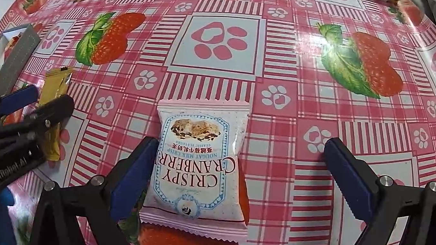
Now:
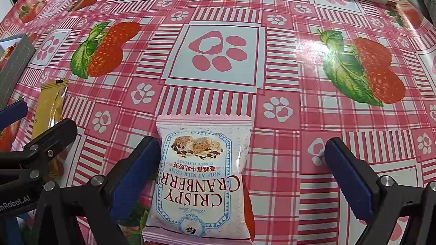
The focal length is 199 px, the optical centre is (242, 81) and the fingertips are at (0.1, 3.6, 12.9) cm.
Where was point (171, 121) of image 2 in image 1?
[172, 105]
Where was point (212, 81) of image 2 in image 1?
[212, 69]
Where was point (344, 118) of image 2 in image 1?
[340, 108]
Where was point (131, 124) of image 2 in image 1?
[133, 109]
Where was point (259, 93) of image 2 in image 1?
[258, 81]
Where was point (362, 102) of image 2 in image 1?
[359, 94]
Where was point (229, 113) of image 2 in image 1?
[228, 99]
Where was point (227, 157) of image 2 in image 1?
[224, 140]
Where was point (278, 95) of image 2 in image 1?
[276, 83]
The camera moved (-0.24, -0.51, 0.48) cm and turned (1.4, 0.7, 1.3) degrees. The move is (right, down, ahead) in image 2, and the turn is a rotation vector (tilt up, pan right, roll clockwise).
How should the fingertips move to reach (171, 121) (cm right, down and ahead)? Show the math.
Same point in image 1: (172, 105)
Lens distortion: small
Corrected for the turn = (172, 105) rotated by (-1.4, -0.7, -1.3) degrees = (170, 112)
Disparity in y = 112 - 121 = -9 px, too small to triangulate
Estimated depth ≈ 11.2 cm
Right of the camera ≈ -4.2 cm
Down from the camera ≈ 2.4 cm
From the fingertips = (right, down, depth) - fingertips = (-4.2, 2.4, 11.2) - (0.1, 3.6, 12.9) = (-4.3, -1.2, -1.7) cm
Is that point where the fingertips would close? maybe
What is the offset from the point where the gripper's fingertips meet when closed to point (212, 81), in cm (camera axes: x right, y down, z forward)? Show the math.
Same point in image 1: (212, 69)
Lens distortion: small
Corrected for the turn = (212, 69) rotated by (-1.4, -0.7, -1.3) degrees = (209, 75)
Disparity in y = 75 - 81 = -6 px, too small to triangulate
Estimated depth ≈ 14.0 cm
Right of the camera = (x - centre x) * depth / focal length = (212 - 242) * 14.0 / 199 = -2.1 cm
Down from the camera = (y - centre y) * depth / focal length = (81 - 81) * 14.0 / 199 = 0.0 cm
From the fingertips = (right, down, depth) - fingertips = (-2.1, 0.0, 14.0) - (0.1, 3.6, 12.9) = (-2.2, -3.6, 1.1) cm
Is that point where the fingertips would close? no
